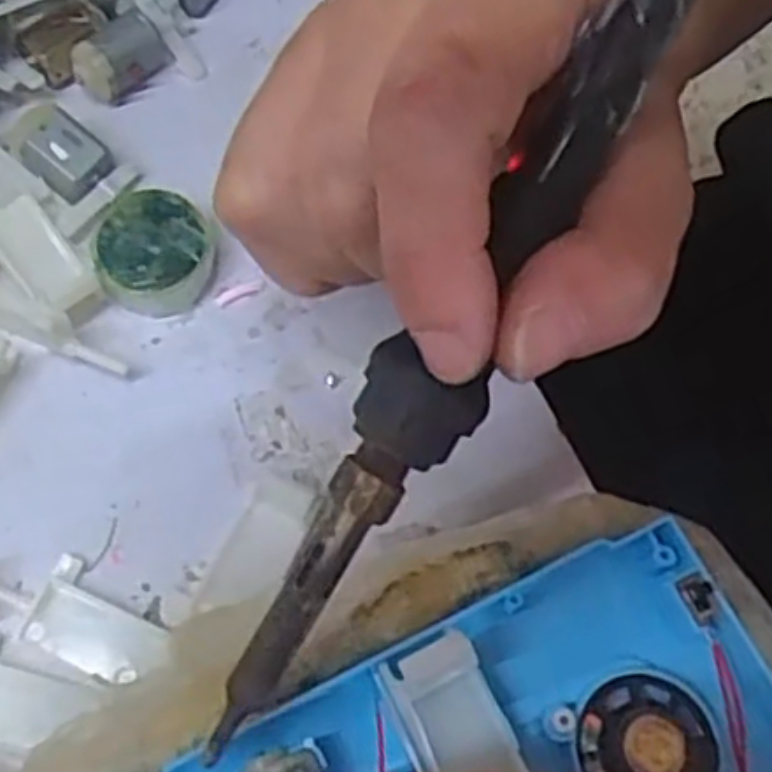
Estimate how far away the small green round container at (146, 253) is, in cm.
29.4
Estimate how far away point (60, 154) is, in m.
0.297
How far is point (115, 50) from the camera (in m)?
0.315
